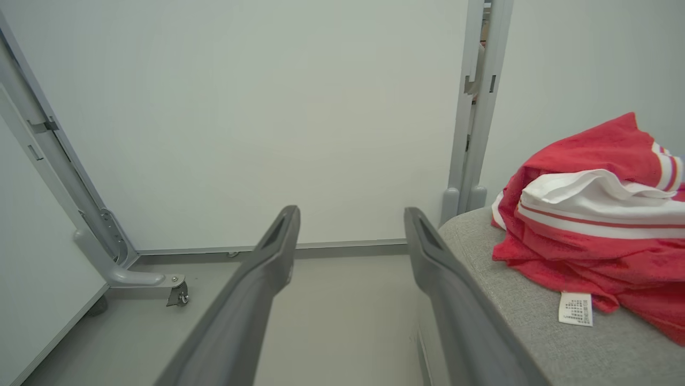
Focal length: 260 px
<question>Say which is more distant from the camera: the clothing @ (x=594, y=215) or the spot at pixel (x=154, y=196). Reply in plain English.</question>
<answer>That would be the spot at pixel (x=154, y=196).</answer>
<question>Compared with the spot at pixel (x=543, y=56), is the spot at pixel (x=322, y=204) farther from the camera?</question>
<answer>yes</answer>
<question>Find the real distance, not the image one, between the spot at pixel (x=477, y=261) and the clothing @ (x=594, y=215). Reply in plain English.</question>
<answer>I'd say 12.8 cm.</answer>
